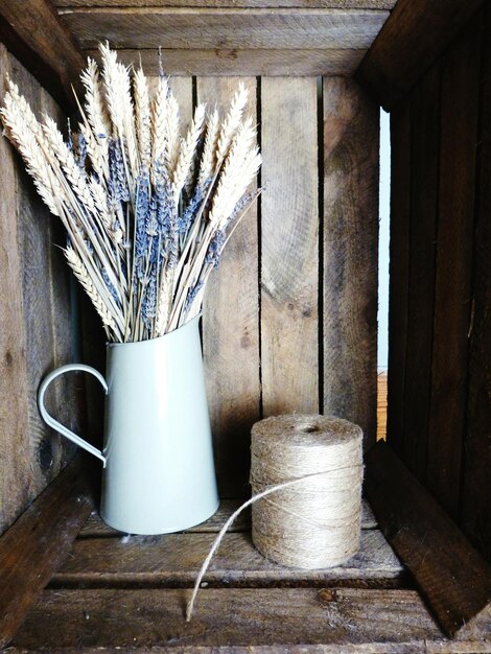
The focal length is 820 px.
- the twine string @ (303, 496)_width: 4.3 inches
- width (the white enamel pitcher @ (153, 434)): 7.4 inches
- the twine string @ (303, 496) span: 8.9 inches
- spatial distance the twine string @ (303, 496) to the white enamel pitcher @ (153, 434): 6.4 inches
